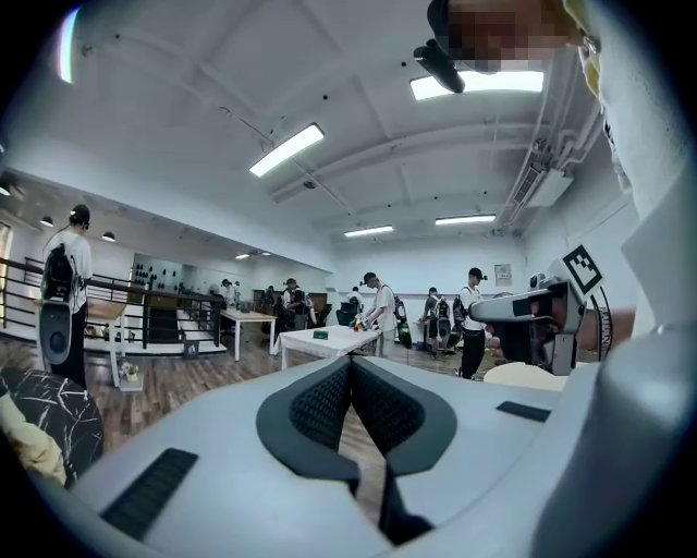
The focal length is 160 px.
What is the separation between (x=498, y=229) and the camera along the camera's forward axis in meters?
3.944

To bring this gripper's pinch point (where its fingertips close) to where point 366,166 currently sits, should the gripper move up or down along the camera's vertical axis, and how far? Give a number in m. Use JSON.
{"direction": "up", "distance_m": 2.173}

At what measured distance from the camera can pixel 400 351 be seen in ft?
14.226

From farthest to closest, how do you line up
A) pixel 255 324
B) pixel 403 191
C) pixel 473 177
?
pixel 255 324, pixel 403 191, pixel 473 177

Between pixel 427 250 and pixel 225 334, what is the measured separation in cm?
661.4

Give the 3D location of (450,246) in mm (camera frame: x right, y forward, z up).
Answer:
(3301, 4819, 988)

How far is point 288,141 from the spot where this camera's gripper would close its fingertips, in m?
2.463

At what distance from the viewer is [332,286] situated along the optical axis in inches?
261.61

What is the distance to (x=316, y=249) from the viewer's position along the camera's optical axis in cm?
571.6

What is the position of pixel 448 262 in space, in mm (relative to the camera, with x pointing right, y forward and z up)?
(3181, 4798, 485)

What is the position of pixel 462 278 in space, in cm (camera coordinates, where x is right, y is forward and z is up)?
(352.6, 453.0, -3.8)

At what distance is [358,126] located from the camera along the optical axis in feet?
7.325

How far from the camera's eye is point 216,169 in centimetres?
262.3

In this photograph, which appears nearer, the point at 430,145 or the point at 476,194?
the point at 430,145

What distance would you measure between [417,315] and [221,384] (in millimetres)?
5239

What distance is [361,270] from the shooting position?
6.215 m

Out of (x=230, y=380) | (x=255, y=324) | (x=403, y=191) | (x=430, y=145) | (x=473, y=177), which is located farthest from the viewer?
(x=255, y=324)

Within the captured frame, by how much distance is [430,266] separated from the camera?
504.9cm

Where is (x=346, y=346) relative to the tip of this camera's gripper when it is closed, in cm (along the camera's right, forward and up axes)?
(-2.5, 148.9, -64.5)

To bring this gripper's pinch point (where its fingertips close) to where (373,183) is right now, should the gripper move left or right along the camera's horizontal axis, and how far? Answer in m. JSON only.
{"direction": "right", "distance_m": 0.561}

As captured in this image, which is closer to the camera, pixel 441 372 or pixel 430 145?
pixel 430 145

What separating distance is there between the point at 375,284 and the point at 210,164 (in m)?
4.296

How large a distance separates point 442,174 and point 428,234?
2.374 metres

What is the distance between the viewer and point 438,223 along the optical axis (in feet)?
11.476

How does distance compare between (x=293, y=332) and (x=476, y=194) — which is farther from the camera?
(x=476, y=194)

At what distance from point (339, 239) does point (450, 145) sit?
4.805m

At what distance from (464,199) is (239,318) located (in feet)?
18.761
